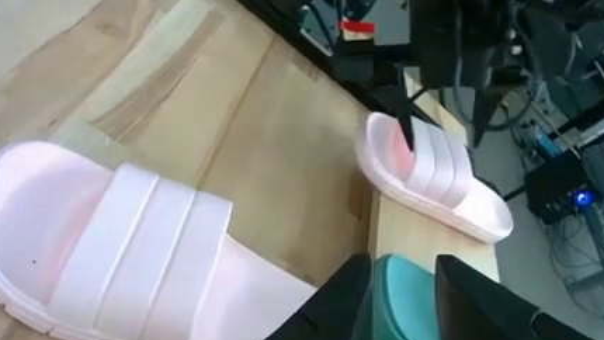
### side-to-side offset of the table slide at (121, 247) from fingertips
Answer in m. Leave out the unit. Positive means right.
-0.142

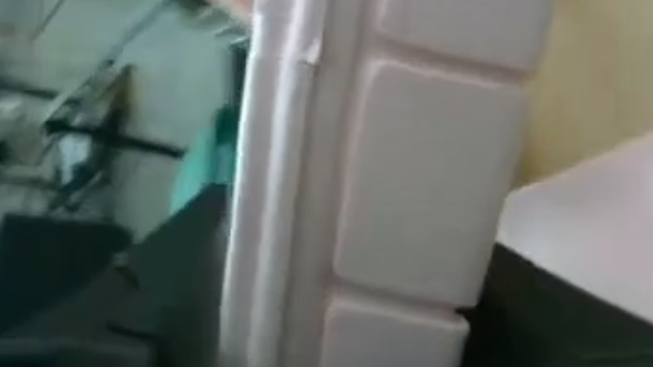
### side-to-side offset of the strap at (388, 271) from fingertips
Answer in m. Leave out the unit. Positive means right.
0.005

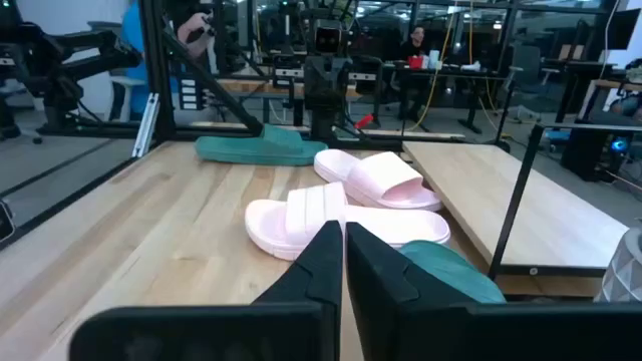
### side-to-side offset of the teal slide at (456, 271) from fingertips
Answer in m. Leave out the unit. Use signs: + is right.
0.114

